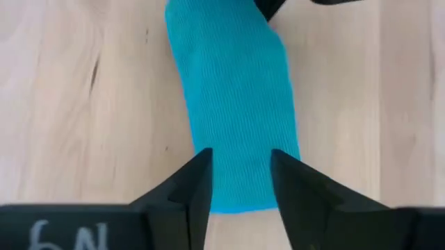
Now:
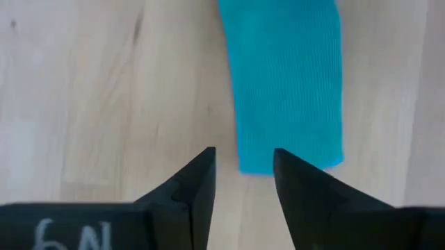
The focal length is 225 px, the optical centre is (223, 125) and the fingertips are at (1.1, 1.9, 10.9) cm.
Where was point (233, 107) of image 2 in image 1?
[191, 140]
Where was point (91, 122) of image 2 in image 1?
[47, 162]
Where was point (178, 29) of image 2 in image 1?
[135, 71]
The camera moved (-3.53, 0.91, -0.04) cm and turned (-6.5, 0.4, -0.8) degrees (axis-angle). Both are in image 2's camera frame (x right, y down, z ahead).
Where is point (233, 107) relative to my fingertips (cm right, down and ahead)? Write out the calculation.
Same point in image 1: (191, 140)
Lens distortion: small
Corrected for the turn = (191, 140) rotated by (6.5, -0.4, 0.8) degrees = (189, 114)
Disparity in x = 189 - 233 = -44 px
Pixels from centre = 189 - 223 = -34 px
Depth = (focal length * move right - pixels from centre * move ahead) / disparity = (225 * (-3.53) - (-34) * (-0.04)) / (-44) = (-794.25 - 1.36) / (-44) = -795.61 / (-44) = 18.1 cm
Right of the camera = (x - centre x) * depth / focal length = (233 - 223) * 18.1 / 225 = 0.8 cm
Down from the camera = (y - centre y) * depth / focal length = (107 - 125) * 18.1 / 225 = -1.4 cm
Offset = (right, down, depth) - fingertips = (0.8, -1.4, 18.1) - (1.1, 1.9, 10.9) = (-0.3, -3.3, 7.2) cm
Between the fingers? no
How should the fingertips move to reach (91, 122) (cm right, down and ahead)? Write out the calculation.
Same point in image 1: (47, 162)
Lens distortion: small
Corrected for the turn = (47, 162) rotated by (6.5, -0.4, 0.8) degrees = (46, 134)
Disparity in x = 46 - 91 = -45 px
Pixels from centre = 46 - 223 = -177 px
Depth = (focal length * move right - pixels from centre * move ahead) / disparity = (225 * (-3.53) - (-177) * (-0.04)) / (-45) = (-794.25 - 7.08) / (-45) = -801.33 / (-45) = 17.8 cm
Right of the camera ~ -10.6 cm
Down from the camera ~ -0.3 cm
Offset = (right, down, depth) - fingertips = (-10.6, -0.3, 17.8) - (1.1, 1.9, 10.9) = (-11.7, -2.2, 6.9) cm
Between the fingers? no
